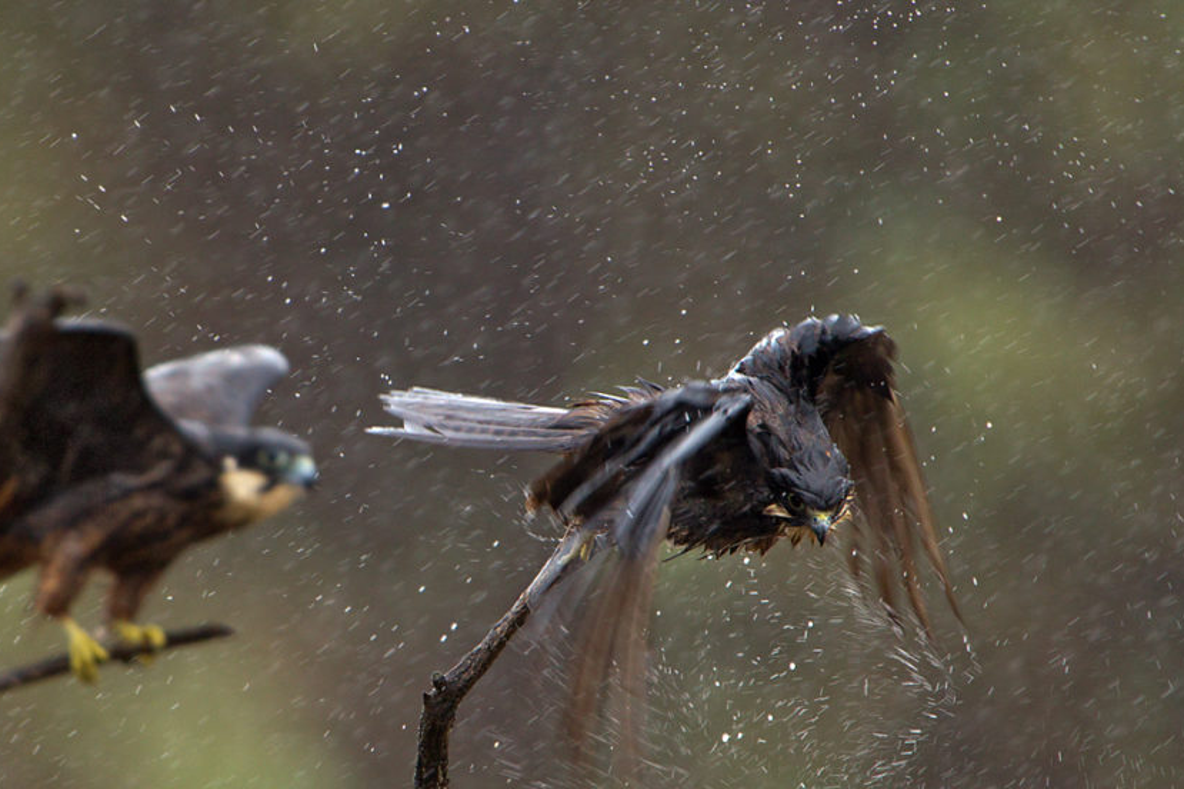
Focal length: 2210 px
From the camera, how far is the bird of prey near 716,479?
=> Approximately 143 cm
